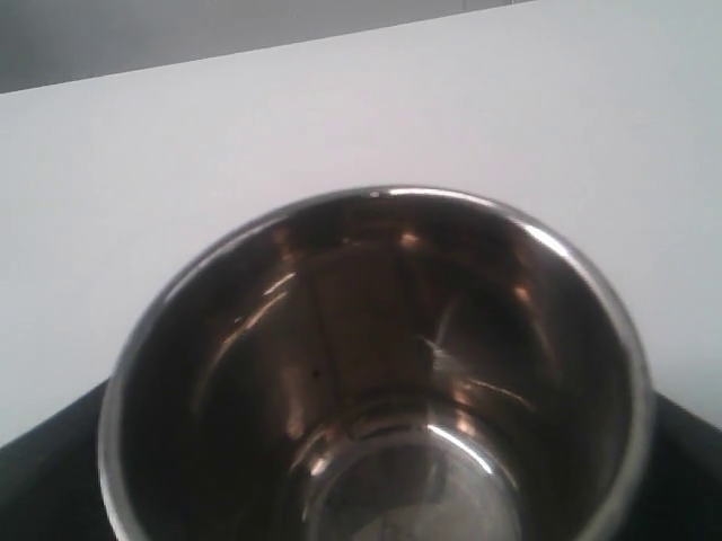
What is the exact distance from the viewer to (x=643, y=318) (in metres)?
0.16

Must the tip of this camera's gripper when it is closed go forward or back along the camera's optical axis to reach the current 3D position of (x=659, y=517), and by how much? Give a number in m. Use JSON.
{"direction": "back", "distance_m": 0.035}

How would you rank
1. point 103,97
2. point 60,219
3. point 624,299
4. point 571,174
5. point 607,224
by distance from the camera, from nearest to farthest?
1. point 624,299
2. point 607,224
3. point 571,174
4. point 60,219
5. point 103,97

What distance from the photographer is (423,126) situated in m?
0.25

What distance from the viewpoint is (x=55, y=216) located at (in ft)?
0.78

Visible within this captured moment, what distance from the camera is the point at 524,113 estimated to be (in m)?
0.25

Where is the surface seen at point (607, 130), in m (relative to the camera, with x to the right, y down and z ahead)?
(0.101, -0.047, 0.228)

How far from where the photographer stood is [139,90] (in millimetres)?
324

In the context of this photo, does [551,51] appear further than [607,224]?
Yes

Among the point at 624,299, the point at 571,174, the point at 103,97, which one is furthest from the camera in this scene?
the point at 103,97

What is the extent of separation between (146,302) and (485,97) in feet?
0.57

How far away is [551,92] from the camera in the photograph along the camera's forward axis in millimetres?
256

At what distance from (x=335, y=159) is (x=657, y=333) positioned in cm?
14.1

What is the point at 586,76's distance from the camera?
10.32 inches

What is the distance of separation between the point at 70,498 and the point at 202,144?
209 millimetres

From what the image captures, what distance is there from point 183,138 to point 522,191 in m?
0.17

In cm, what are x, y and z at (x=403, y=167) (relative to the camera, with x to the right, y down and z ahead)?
(1.8, -3.3, 23.1)

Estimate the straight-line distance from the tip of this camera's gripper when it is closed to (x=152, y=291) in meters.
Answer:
0.11

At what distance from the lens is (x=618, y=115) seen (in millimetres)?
235

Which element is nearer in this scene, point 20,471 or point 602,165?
point 20,471

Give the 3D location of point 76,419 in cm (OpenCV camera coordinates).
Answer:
(-4.5, 2.7, 8.8)

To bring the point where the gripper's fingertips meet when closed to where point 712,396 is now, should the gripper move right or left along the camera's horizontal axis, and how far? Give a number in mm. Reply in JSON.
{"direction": "right", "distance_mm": 86}

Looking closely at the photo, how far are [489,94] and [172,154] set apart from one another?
0.15 meters

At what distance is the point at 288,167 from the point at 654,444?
18.7 centimetres

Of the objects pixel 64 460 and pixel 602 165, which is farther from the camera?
pixel 602 165

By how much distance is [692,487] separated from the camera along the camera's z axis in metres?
0.08

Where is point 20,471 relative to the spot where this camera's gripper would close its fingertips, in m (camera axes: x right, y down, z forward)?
(-0.046, -0.002, -0.045)
